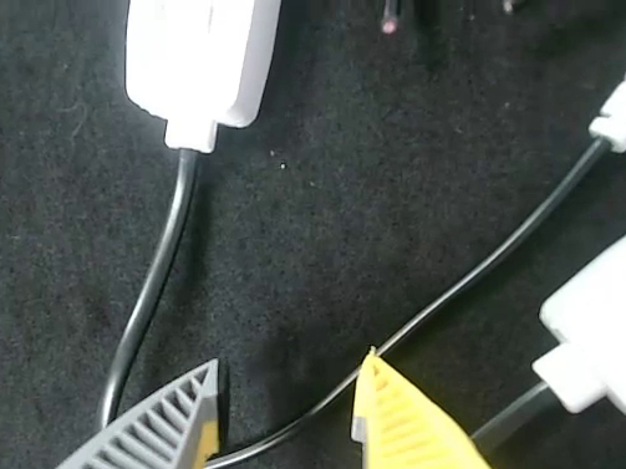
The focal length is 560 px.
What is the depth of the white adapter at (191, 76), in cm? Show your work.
True size ≈ 3.2 cm
Edge pixels: (126, 76), (265, 76)
Size in pixels = 265 - 126 = 139 px
Distance from the camera = focal length · true size / size in pixels = 560 · 3.2 / 139 = 12.9 cm
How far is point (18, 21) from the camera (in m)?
0.161
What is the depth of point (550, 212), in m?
0.119
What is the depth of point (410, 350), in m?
0.128
